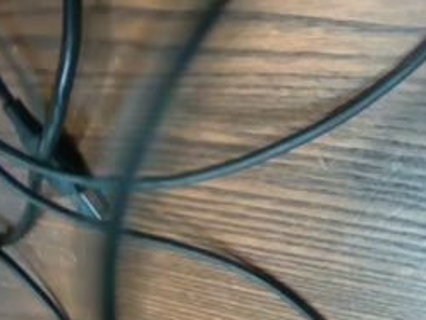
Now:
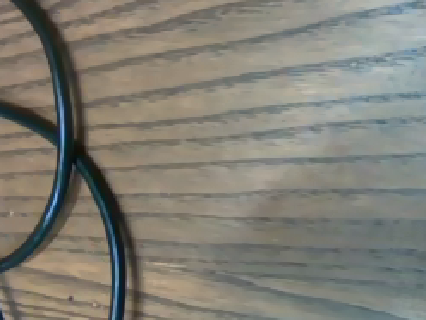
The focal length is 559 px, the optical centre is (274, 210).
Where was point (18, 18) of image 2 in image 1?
out of view
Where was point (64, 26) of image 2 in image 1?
out of view
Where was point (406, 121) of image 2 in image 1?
out of view
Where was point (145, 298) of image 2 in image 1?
out of view
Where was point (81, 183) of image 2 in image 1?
out of view
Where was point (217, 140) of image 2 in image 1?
out of view
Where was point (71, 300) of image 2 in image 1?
out of view
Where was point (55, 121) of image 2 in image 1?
out of view
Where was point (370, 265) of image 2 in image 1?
out of view
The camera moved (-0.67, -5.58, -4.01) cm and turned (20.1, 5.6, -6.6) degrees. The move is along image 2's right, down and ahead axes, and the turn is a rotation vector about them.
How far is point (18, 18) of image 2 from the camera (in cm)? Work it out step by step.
In image 1: out of view, so can't triangulate
Estimated depth ~ 18.4 cm
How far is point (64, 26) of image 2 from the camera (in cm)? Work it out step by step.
In image 1: out of view, so can't triangulate
Estimated depth ~ 17.8 cm
